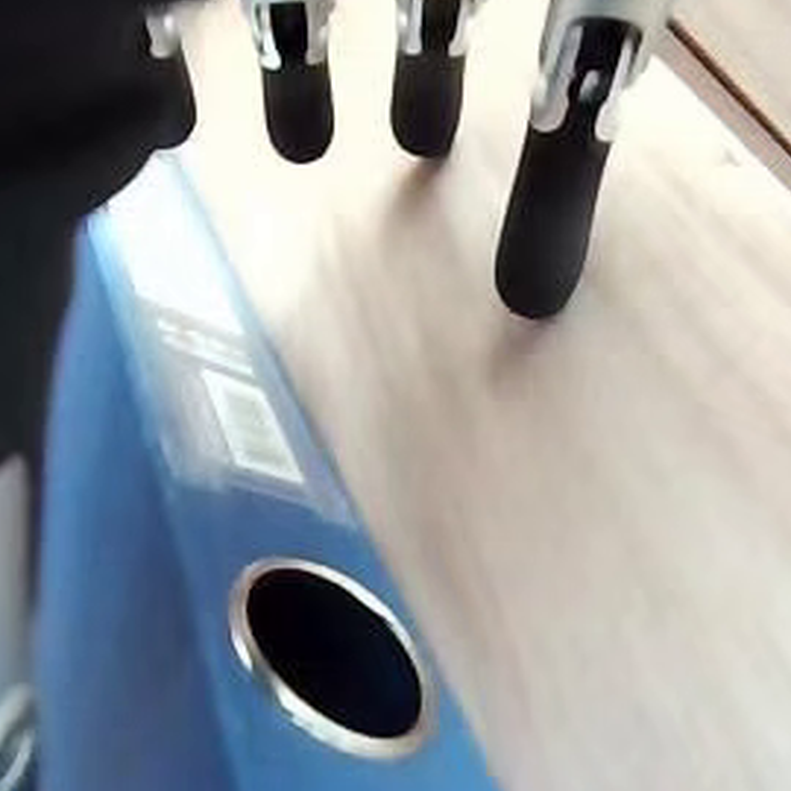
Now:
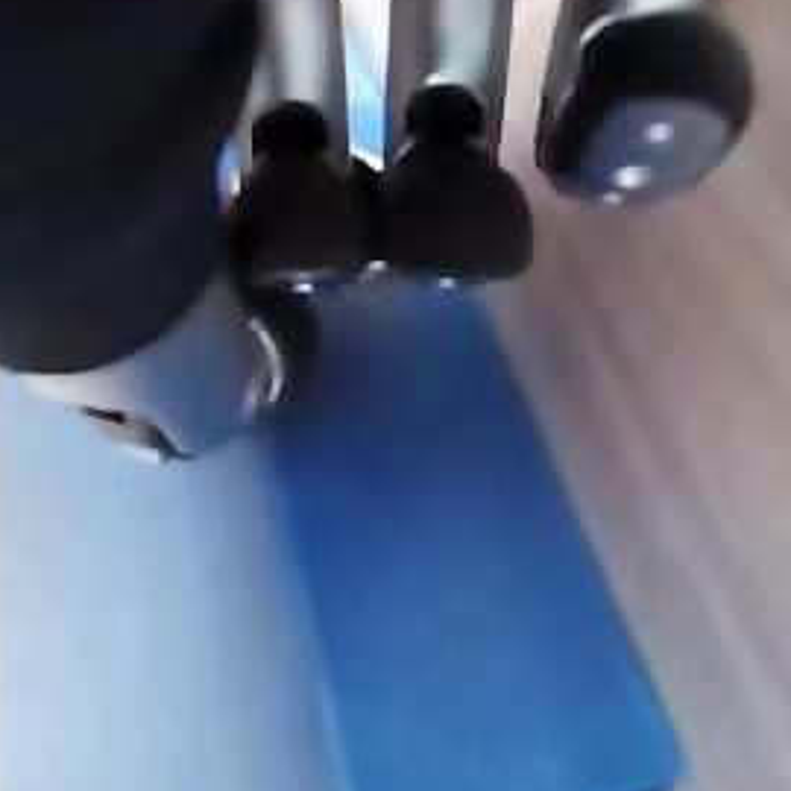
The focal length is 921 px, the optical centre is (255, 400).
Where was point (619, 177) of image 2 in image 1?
moved
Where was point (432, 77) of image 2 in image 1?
moved
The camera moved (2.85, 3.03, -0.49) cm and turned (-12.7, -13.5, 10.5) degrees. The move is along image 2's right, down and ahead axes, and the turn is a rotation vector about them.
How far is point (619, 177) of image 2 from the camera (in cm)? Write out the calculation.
Match in image 1: it moved, so can't triangulate
Estimated depth ≈ 11.7 cm
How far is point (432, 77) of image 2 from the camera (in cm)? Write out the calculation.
Match in image 1: it moved, so can't triangulate
Estimated depth ≈ 13.4 cm
